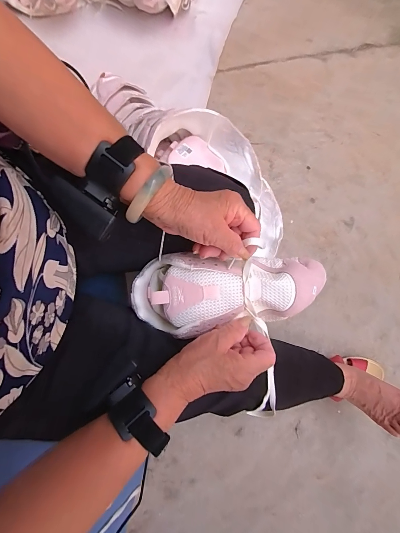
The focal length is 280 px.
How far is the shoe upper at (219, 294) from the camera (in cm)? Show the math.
Opposite edges: (131, 289), (322, 289)
Actual span ≈ 23.8 cm
Apparent span = 322 - 131 = 191 px
Distance from the camera = focal length × actual span / apparent span = 280 × 23.8 / 191 = 34.9 cm
